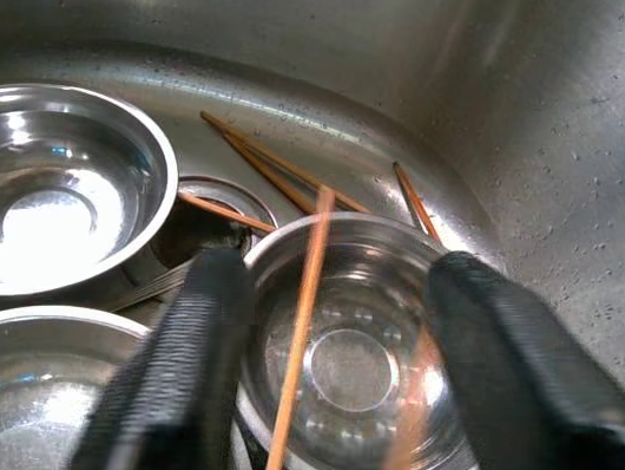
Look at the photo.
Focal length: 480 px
Question: What distance separates the surface at 382,165 from the surface at 31,152? (Unit: centimetres) Number only.
Answer: 24

Question: Estimate the camera's range to the surface at 436,177. (Unit: centimetres) Number only.
Answer: 34

Question: Estimate depth: the surface at 105,144. (Unit: centimetres) Number only.
Answer: 30

Question: For the log: distance between the surface at 105,144 and the surface at 205,106? (Unit: centimetres) Number only.
Answer: 9

Question: Does the surface at 600,382 appear closer to the camera than the surface at 31,152 in this picture?
Answer: Yes

Question: what is distance of the surface at 382,165 to the camera
(Unit: centimetres) Number only.
Answer: 36

Question: Looking at this photo, what's the depth of the surface at 193,64? (Unit: centimetres) Number only.
Answer: 36

Question: I need to know if the surface at 205,106 is closer than 60 centimetres to the camera.
Answer: Yes

